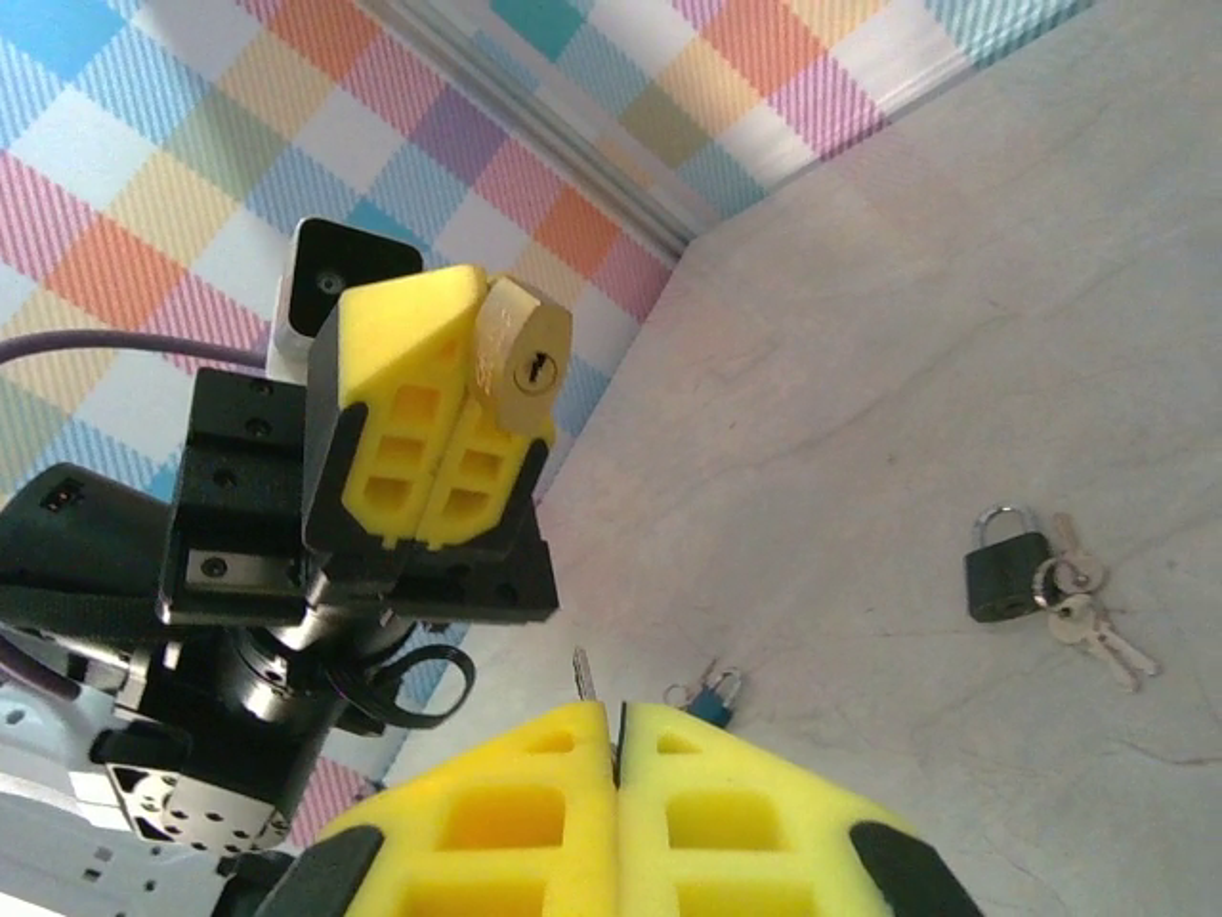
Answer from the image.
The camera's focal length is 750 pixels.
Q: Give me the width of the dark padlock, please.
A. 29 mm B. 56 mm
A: A. 29 mm
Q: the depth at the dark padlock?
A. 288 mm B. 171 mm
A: A. 288 mm
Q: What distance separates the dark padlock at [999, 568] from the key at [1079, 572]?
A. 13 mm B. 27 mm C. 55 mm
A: B. 27 mm
